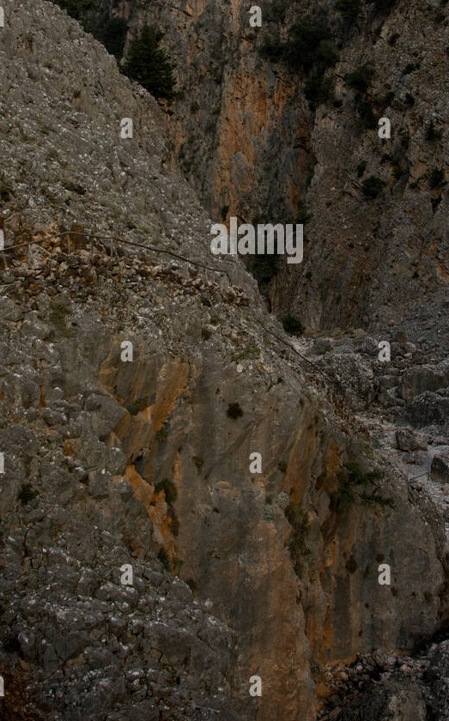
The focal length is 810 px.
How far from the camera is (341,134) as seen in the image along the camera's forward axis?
3791cm

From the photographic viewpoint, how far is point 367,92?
121ft

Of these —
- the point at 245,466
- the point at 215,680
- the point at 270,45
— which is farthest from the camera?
the point at 270,45

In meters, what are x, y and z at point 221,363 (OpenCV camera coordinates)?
(-0.03, 0.03, 10.66)

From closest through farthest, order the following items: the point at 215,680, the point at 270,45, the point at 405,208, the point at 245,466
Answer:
the point at 215,680, the point at 245,466, the point at 405,208, the point at 270,45

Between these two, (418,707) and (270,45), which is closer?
(418,707)

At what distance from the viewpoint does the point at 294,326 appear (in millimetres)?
36053

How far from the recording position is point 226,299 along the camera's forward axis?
11377 millimetres

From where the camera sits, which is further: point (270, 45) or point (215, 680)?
point (270, 45)

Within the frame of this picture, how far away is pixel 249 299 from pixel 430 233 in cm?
2368

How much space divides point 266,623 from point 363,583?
290 cm

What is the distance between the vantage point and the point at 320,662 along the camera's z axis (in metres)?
12.0

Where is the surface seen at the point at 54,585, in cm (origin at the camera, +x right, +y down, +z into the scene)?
(-169, 223, 839)

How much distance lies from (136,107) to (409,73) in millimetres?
24719

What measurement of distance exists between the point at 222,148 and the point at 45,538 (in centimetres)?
3599

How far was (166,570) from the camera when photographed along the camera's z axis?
9673 millimetres

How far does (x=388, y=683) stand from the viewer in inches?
464

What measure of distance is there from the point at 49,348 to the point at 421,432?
48.8 ft

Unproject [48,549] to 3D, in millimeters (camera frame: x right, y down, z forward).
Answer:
(-1789, 1911, 8553)

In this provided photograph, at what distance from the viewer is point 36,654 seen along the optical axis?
8085 mm

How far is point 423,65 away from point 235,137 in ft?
35.4

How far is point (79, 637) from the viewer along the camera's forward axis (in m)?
8.25
